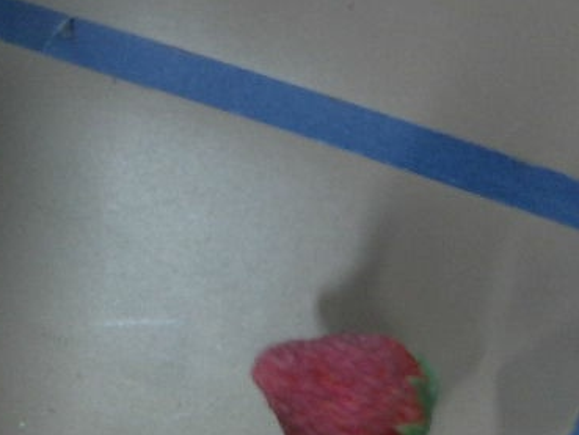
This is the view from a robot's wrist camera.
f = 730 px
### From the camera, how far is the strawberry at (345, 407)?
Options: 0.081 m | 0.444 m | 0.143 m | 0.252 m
0.143 m

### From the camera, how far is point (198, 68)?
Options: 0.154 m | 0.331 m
0.154 m

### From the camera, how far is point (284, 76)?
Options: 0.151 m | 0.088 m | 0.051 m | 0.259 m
0.151 m

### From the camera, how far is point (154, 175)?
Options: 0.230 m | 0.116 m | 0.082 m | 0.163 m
0.163 m

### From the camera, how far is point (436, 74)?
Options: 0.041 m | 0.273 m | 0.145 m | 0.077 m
0.145 m

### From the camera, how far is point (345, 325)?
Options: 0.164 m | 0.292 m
0.164 m

